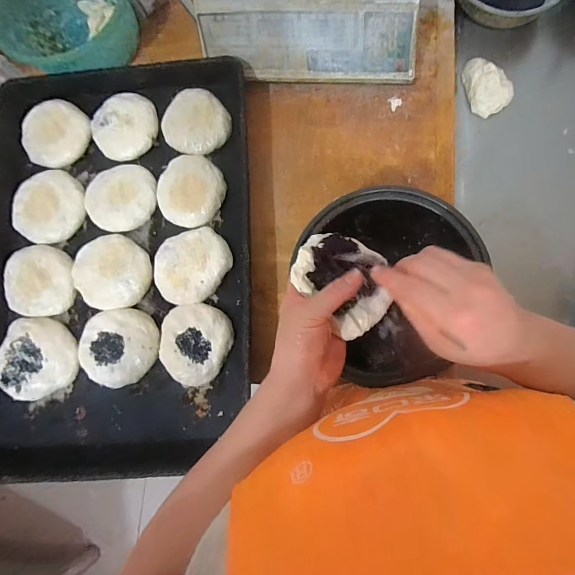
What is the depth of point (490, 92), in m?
0.620
